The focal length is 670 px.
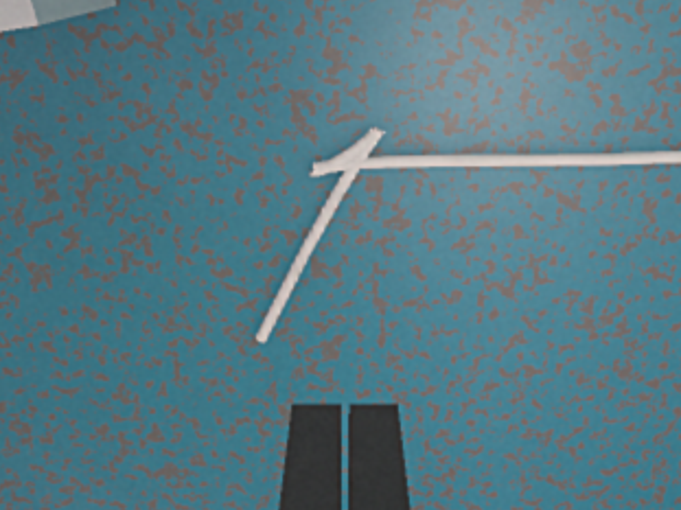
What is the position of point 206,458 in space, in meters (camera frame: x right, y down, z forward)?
(-0.051, 0.077, 0.259)

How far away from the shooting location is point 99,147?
0.208 metres

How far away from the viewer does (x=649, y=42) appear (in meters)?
0.195

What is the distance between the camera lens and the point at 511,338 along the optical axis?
238mm

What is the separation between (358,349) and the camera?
0.785ft

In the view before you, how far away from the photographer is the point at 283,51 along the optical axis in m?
0.196

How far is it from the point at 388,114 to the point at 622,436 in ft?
0.513

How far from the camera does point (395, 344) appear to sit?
0.239 meters

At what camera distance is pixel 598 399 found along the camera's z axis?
0.250m

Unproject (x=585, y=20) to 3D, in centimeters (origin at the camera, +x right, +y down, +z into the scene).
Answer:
(7.2, -6.9, 19.2)

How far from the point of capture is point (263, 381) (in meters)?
0.245

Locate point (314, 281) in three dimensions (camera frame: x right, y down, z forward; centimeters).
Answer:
(-0.9, 0.9, 22.8)

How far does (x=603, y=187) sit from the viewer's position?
214 millimetres
